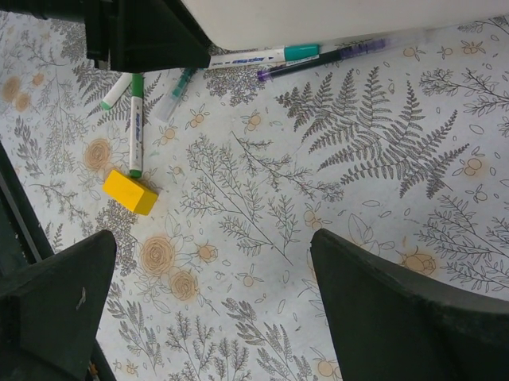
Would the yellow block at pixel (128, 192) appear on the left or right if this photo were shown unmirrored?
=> Left.
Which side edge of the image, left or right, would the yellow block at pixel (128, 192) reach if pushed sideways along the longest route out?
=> Right.
